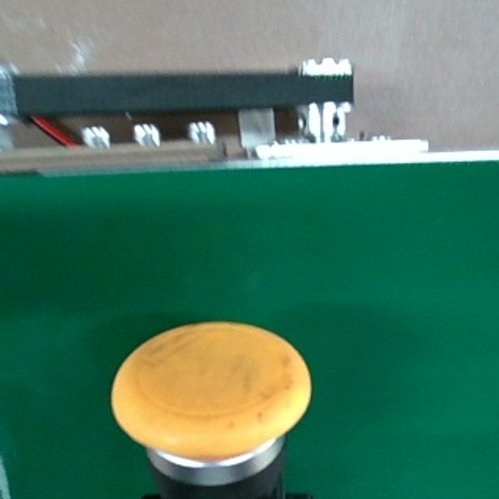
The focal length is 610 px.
What's the grasp width for the yellow-orange-capped button at [206, 391] in inches?
1.6 inches
